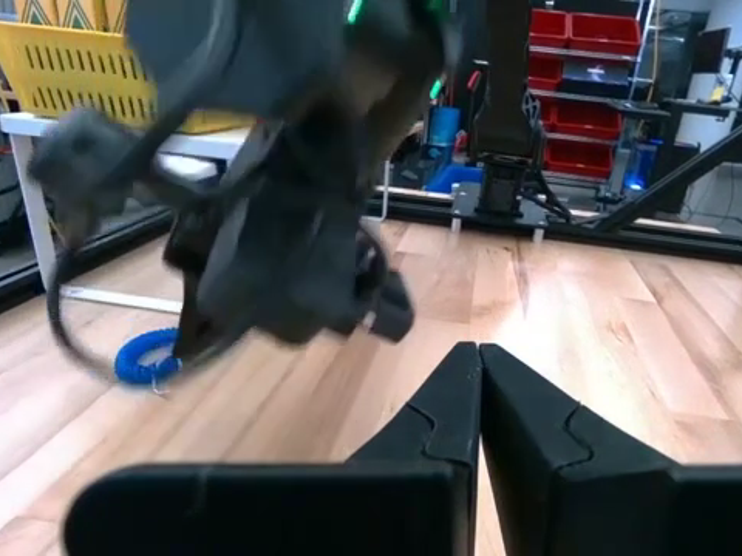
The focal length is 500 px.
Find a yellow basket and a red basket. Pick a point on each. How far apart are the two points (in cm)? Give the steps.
Yellow basket: at (70, 68), depth ~ 31.4 cm
Red basket: at (603, 33), depth ~ 363.7 cm
Difference in the image plane ~ 224.0 cm
Depth difference = 363.7 - 31.4 = 332.3 cm
Straight-line distance = sqrt(difference in the image plane**2 + depth difference**2) = sqrt(224.0**2 + 332.3**2) = 400.7 cm
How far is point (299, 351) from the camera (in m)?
0.357
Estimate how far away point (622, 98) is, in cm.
371.7
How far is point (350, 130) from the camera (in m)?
0.206
